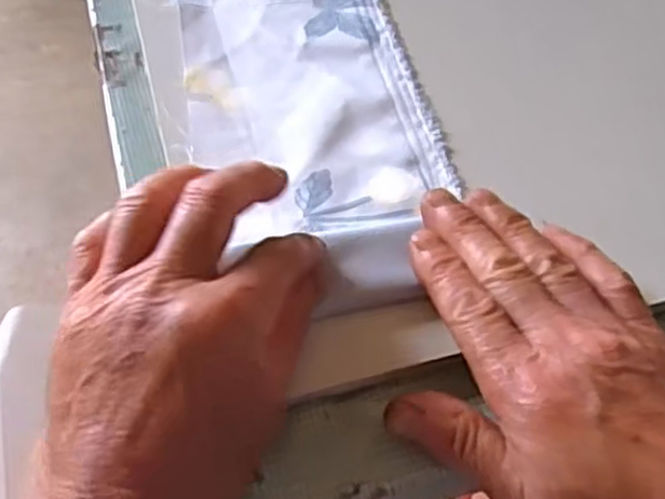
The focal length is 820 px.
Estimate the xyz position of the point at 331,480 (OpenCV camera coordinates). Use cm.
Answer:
(-0.1, 8.6, 33.0)

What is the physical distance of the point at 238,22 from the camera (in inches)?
18.93

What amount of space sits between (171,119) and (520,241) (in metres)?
0.19

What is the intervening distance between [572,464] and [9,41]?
1.45m

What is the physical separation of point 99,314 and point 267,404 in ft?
0.22

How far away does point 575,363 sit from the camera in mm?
303

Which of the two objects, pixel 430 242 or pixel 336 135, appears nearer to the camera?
pixel 430 242

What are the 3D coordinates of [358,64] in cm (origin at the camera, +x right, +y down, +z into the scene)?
(1.5, -10.6, 45.7)

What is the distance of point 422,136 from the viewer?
422mm

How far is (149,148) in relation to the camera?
0.43 meters

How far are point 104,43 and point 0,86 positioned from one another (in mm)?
1033

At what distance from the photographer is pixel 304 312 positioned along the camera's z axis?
0.34 metres

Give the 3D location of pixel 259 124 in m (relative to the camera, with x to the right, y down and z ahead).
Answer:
(-0.039, -0.066, 0.426)

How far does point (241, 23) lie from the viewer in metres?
0.48

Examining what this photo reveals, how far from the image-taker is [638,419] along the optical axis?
0.29 m

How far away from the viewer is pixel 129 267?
0.30m

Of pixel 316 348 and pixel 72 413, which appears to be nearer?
pixel 72 413

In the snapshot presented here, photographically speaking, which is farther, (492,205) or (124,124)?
(124,124)

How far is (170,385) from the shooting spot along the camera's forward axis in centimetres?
27.1

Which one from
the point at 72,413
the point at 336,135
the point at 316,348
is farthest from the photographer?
the point at 336,135

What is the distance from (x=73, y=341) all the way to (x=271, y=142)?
0.539ft

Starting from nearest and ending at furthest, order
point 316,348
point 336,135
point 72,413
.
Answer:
point 72,413, point 316,348, point 336,135

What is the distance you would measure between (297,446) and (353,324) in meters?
0.05
